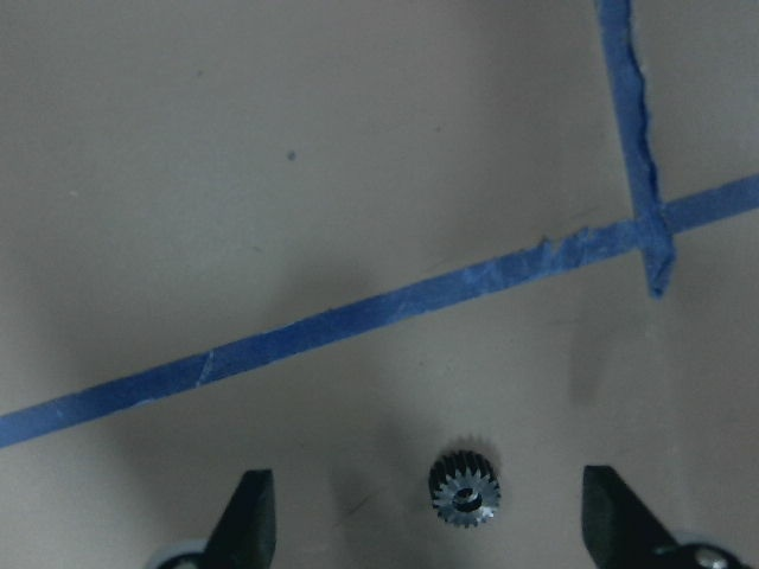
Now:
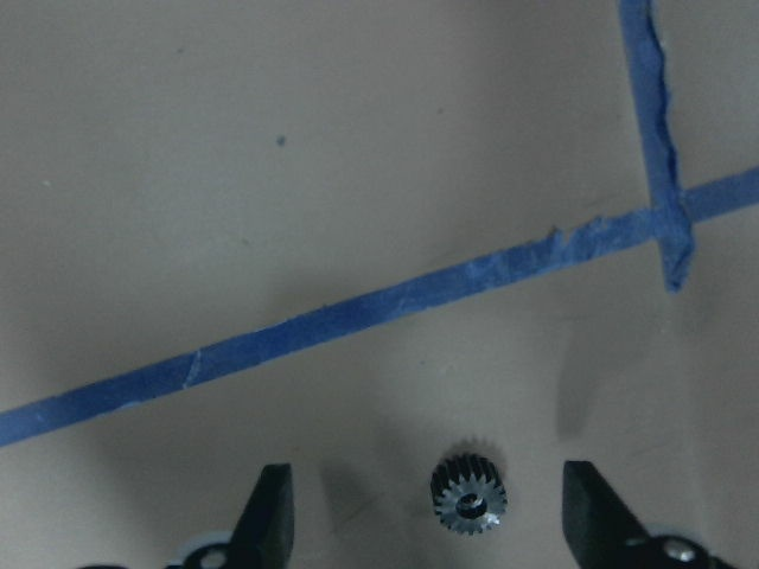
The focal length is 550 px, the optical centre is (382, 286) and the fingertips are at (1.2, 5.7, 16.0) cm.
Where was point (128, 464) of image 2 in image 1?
[143, 458]
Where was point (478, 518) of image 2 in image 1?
[474, 512]
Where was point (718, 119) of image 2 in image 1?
[694, 138]
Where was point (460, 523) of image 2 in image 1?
[456, 516]
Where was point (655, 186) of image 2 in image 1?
[637, 199]
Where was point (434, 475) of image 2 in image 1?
[432, 471]
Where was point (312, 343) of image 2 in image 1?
[318, 344]
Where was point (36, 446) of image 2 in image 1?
[55, 441]
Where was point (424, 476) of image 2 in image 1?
[422, 471]
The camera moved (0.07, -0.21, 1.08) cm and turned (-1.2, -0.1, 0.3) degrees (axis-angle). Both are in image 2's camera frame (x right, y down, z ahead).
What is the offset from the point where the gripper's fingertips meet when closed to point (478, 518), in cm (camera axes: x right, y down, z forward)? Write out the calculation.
In image 1: (474, 512)
Lens distortion: small
Without the rotation = (474, 512) rotated by (1.2, 0.1, -0.3) degrees = (475, 498)
Disparity in y = 498 - 518 = -20 px
Pixels from centre = 498 - 286 = 212 px
Depth = (focal length × move down - pixels from centre × move ahead) / disparity = (550 × (-0.21) - 212 × 1.08) / (-20) = (-115.5 - 228.96) / (-20) = -344.46 / (-20) = 17.2 cm
Right of the camera = (x - centre x) × depth / focal length = (478 - 382) × 17.2 / 550 = 3.0 cm
Down from the camera = (y - centre y) × depth / focal length = (518 - 286) × 17.2 / 550 = 7.3 cm
From the fingertips = (right, down, depth) - fingertips = (3.0, 7.3, 17.2) - (1.2, 5.7, 16.0) = (1.8, 1.6, 1.2) cm
Between the fingers? maybe
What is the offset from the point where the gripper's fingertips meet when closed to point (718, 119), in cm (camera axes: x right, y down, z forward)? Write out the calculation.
In image 1: (694, 138)
Lens distortion: small
Without the rotation = (694, 138) rotated by (1.2, 0.1, -0.3) degrees = (696, 124)
Disparity in x = 696 - 718 = -22 px
Pixels from centre = 696 - 382 = 314 px
Depth = (focal length × move right - pixels from centre × move ahead) / disparity = (550 × 0.07 - 314 × 1.08) / (-22) = (38.5 - 339.12) / (-22) = -300.62 / (-22) = 13.7 cm
Right of the camera = (x - centre x) × depth / focal length = (718 - 382) × 13.7 / 550 = 8.4 cm
Down from the camera = (y - centre y) × depth / focal length = (119 - 286) × 13.7 / 550 = -4.2 cm
From the fingertips = (right, down, depth) - fingertips = (8.4, -4.2, 13.7) - (1.2, 5.7, 16.0) = (7.2, -9.9, -2.3) cm
Between the fingers? no
